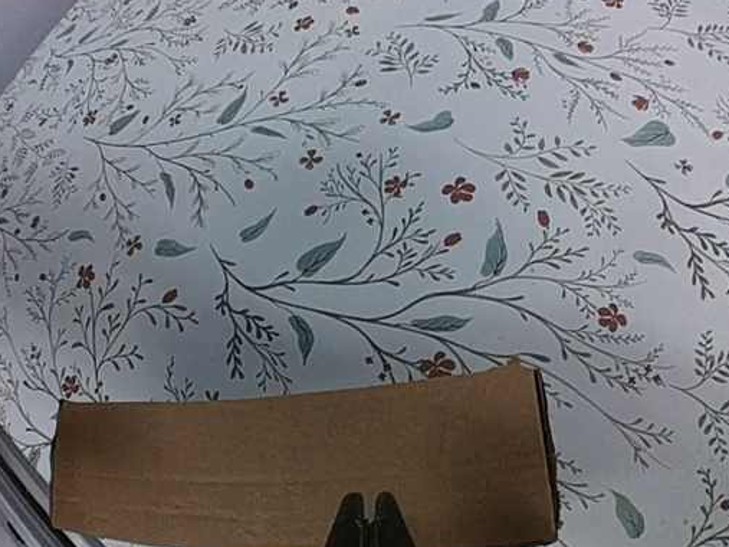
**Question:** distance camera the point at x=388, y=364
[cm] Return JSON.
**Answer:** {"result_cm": 23.5}

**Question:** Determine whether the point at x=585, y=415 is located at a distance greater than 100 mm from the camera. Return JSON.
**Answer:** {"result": true}

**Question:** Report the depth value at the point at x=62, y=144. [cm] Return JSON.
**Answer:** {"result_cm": 37.4}

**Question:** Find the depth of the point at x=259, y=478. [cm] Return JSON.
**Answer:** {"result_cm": 13.6}

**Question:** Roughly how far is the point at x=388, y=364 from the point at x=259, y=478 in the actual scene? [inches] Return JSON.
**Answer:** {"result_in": 4.3}

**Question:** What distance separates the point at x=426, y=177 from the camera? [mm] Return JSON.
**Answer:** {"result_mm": 268}

